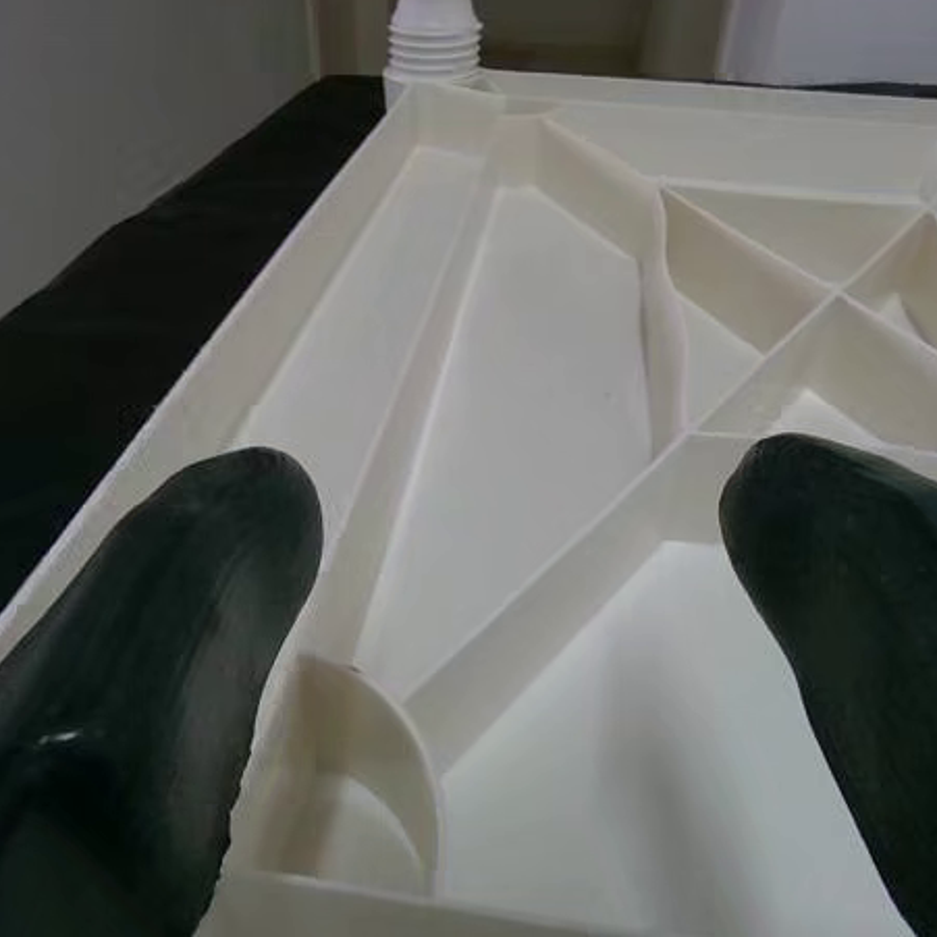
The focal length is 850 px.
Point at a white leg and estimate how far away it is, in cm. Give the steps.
Location: (433, 32)
Endpoints: (394, 17), (479, 22)
Apparent size = sqrt((479 - 394)^2 + (22 - 17)^2) = 85 px
Real size ≈ 4.0 cm
Depth = focal length * real size / apparent size = 850 * 4.0 / 85 = 40.0 cm
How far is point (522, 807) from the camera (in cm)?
13.3
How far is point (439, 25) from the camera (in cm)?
39.0
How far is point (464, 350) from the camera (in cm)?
24.8
